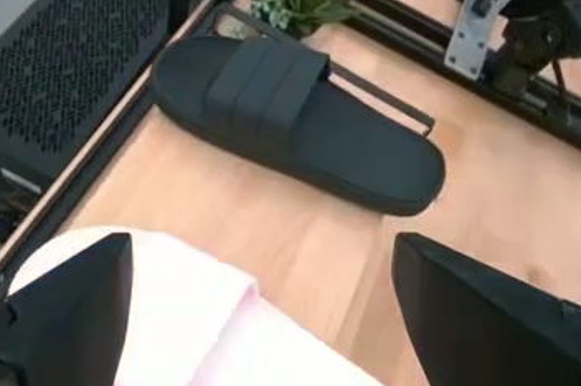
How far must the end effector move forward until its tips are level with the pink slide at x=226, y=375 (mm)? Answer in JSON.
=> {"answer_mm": 149}
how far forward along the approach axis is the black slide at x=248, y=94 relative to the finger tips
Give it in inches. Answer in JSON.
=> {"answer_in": 11.1}
